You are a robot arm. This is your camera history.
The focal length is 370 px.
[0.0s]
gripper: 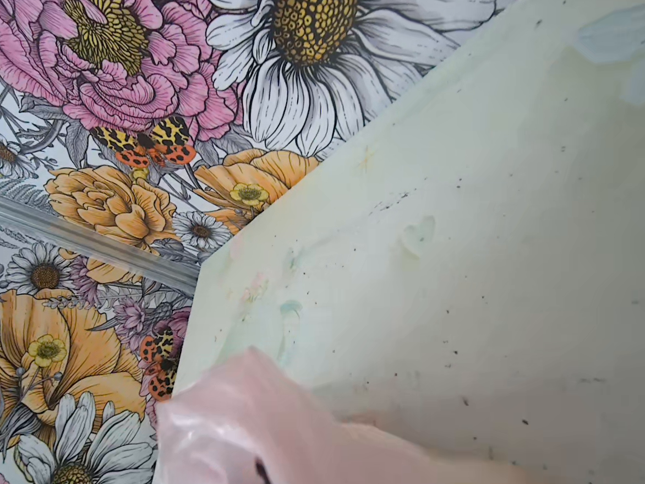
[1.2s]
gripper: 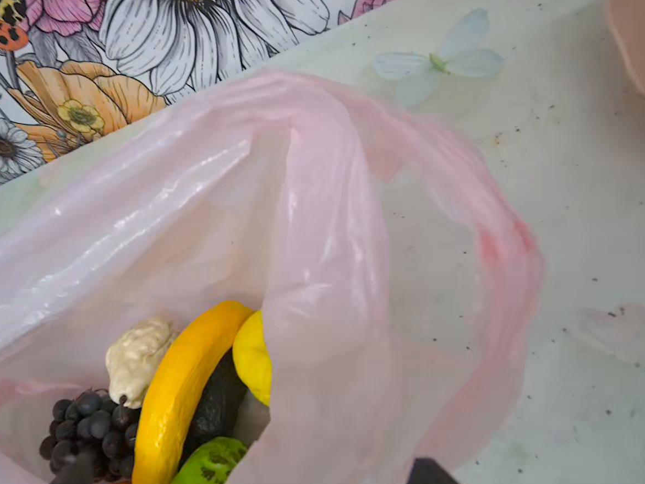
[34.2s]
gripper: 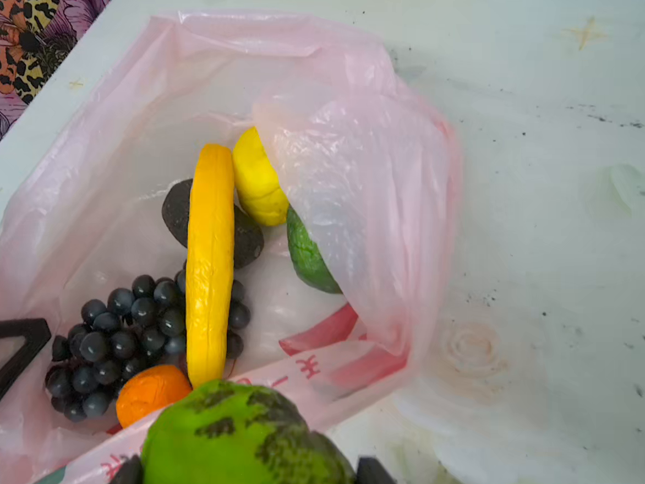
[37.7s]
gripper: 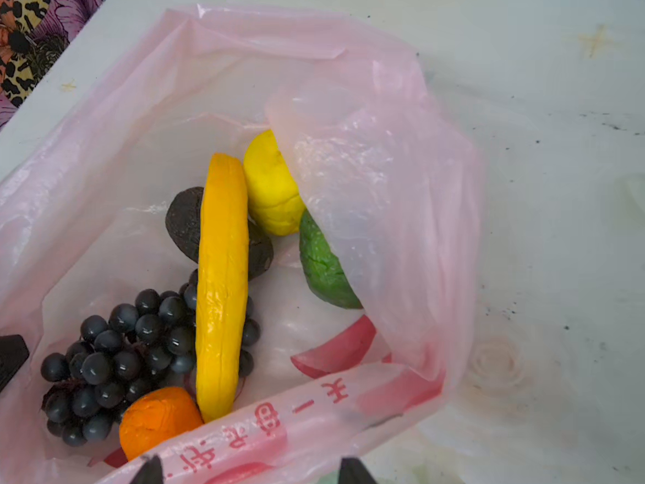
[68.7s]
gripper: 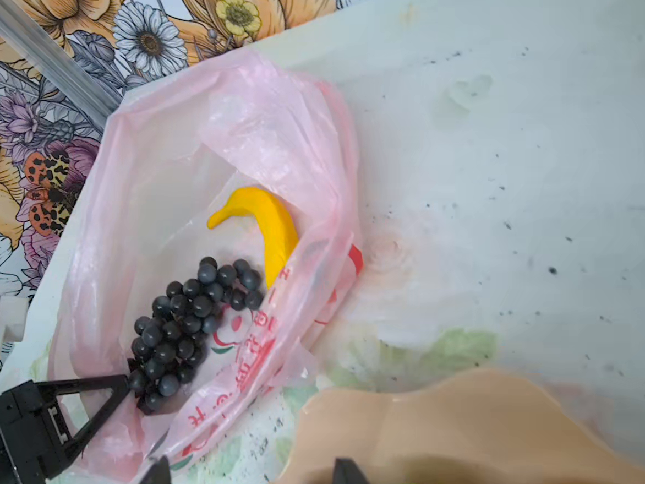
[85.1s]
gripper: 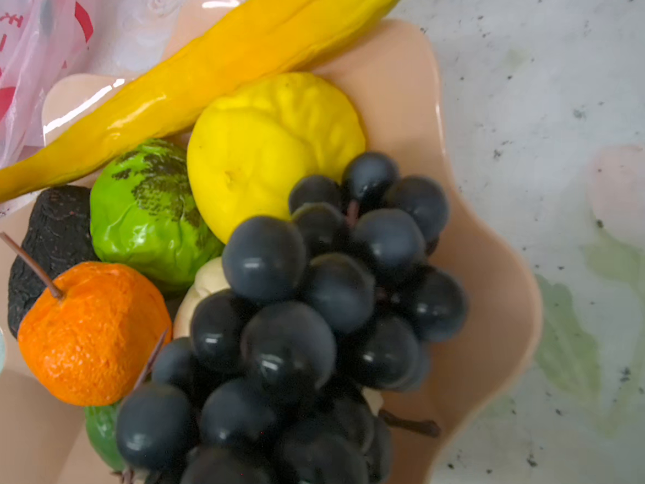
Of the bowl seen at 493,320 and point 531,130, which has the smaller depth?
The bowl seen at 493,320
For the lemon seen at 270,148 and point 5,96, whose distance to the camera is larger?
Point 5,96
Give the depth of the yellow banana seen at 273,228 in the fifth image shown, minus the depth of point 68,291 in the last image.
8.8 in
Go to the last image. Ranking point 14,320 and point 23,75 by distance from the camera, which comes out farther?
Point 23,75
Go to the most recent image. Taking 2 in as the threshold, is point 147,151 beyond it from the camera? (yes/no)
Yes
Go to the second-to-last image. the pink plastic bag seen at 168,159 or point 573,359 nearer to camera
Point 573,359
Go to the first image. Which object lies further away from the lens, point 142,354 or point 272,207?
Point 142,354
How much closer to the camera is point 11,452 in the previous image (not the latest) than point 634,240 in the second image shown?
2.4 in
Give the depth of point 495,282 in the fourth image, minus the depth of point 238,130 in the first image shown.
-8.5 in
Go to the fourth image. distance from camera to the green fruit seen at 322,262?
Approximately 9.2 in
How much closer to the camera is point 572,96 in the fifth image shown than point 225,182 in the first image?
9.9 in
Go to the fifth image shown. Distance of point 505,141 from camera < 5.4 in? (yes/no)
No
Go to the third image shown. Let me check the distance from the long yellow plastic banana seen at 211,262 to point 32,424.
Approximately 6.2 in
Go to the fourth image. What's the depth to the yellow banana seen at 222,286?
Approximately 8.5 in
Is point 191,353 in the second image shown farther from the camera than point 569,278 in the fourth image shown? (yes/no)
No
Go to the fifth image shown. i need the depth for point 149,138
Approximately 13.2 in
